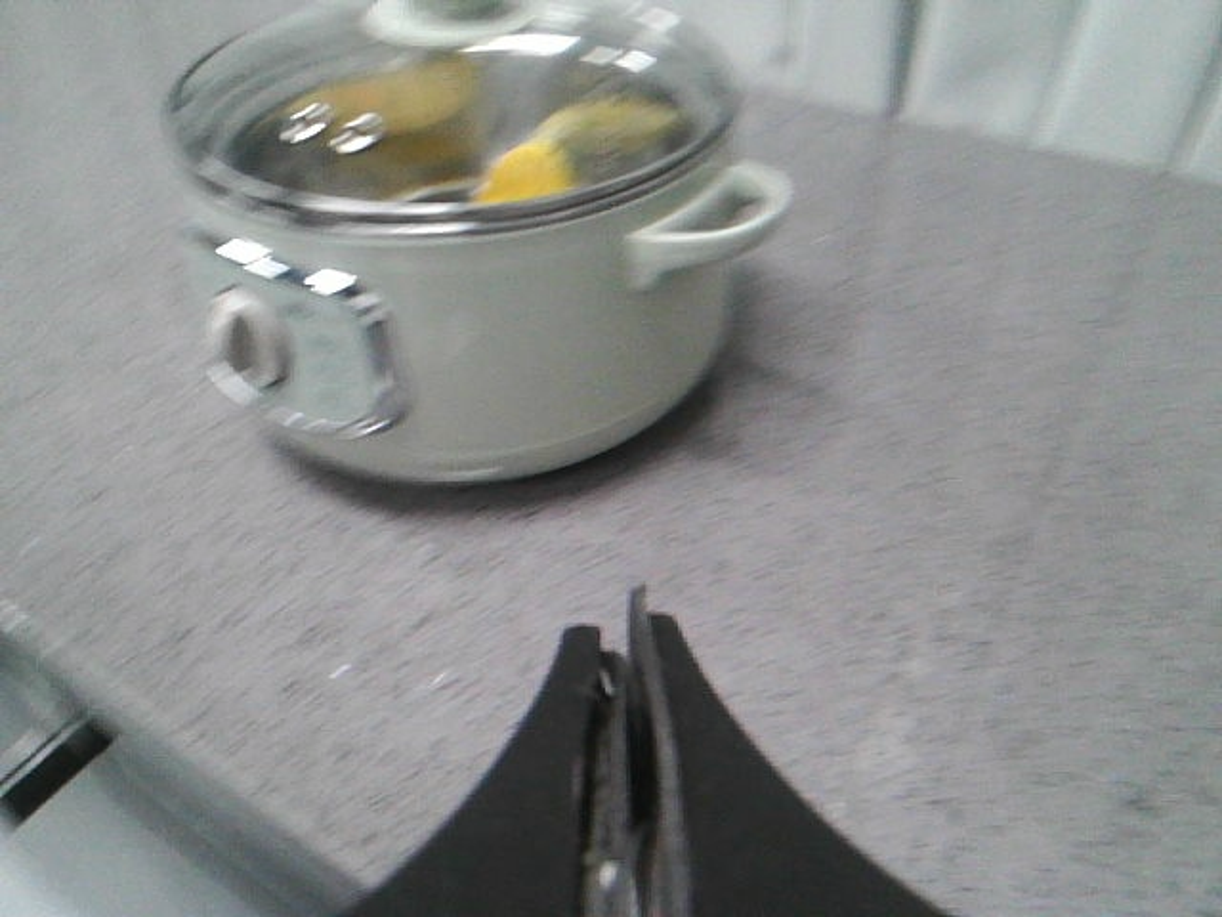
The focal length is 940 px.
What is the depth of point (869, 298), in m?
0.536
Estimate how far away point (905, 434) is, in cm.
44.5
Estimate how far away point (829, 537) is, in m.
0.396
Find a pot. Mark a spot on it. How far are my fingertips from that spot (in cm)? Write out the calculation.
Where the fingertips would meet: pixel (629, 694), depth ≈ 11.7 cm
Pot: pixel (472, 211), depth ≈ 32.7 cm
Forward = object depth - fingertip depth = 32.7 - 11.7 = 21.0 cm
Right of the fingertips ≈ -4.9 cm
Down from the fingertips ≈ -11.0 cm
Distance = √(forward² + right² + down²) = √(21.0² + (-4.9)² + (-11.0)²) = 24.2 cm
